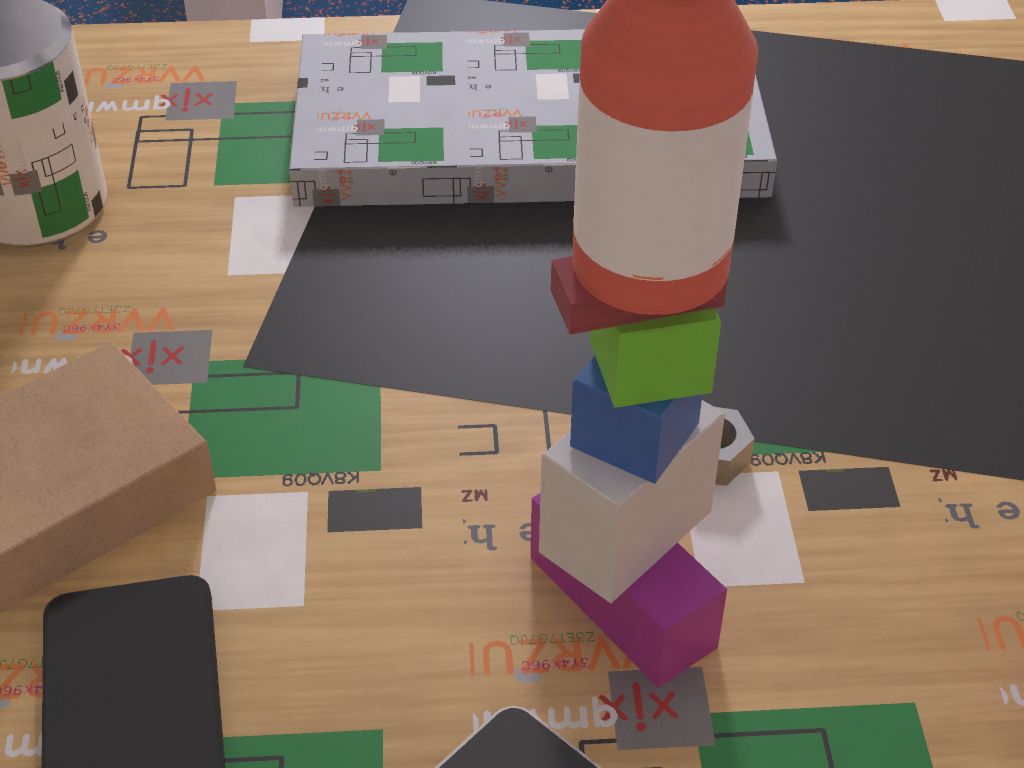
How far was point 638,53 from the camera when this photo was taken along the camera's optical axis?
1.564 ft

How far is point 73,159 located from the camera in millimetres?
824

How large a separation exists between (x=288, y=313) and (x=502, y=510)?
0.167 metres

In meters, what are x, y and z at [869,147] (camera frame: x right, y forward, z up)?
(0.200, 0.911, 0.133)

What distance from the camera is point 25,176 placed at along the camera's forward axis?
2.662ft

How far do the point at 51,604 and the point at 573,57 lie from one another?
43.8 cm

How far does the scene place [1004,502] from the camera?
2.385 feet

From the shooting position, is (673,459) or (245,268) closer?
(673,459)

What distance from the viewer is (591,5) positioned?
2268 millimetres

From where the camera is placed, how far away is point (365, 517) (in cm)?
71.9

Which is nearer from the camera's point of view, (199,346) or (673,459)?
(673,459)

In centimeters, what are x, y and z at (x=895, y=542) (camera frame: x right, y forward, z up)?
(16.8, 71.0, -6.9)

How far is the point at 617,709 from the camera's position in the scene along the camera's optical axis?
649mm

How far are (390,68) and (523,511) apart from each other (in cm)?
31.5

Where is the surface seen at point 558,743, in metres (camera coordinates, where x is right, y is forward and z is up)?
(0.018, 0.628, -0.139)

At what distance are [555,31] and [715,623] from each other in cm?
42.2

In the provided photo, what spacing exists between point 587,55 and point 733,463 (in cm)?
28.1

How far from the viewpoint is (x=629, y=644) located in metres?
0.660

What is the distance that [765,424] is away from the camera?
0.760 m

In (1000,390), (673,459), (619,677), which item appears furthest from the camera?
(1000,390)

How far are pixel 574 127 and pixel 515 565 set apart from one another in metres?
0.283

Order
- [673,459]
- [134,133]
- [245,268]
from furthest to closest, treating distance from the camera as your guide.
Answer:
1. [134,133]
2. [245,268]
3. [673,459]
